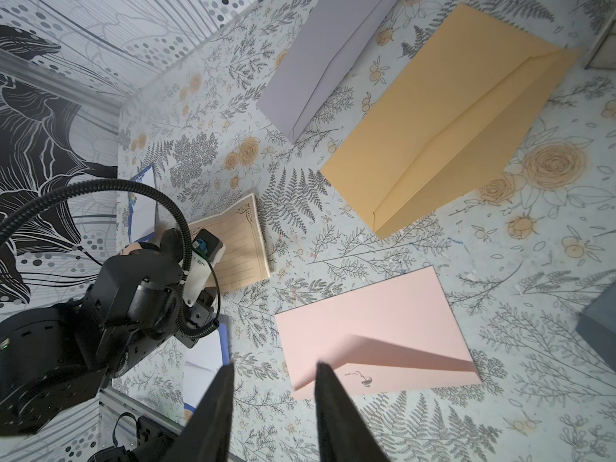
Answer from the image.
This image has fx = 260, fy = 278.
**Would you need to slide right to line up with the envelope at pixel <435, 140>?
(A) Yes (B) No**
(A)

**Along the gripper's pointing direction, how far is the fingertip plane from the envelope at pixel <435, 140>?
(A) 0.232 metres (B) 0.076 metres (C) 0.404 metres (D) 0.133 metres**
(A)

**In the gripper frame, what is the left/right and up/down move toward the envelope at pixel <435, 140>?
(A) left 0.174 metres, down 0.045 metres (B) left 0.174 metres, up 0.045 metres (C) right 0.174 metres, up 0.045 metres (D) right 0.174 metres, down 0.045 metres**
(C)

